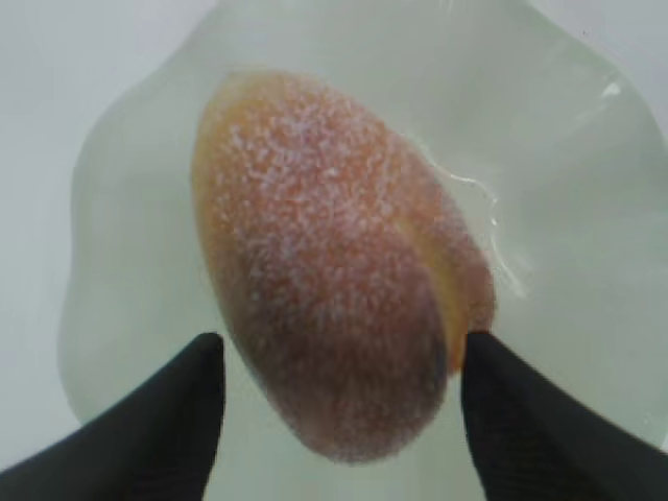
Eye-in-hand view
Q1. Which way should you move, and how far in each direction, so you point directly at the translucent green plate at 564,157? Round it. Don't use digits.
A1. eight centimetres right, then three centimetres up

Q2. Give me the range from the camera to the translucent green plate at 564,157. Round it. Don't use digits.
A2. twenty centimetres

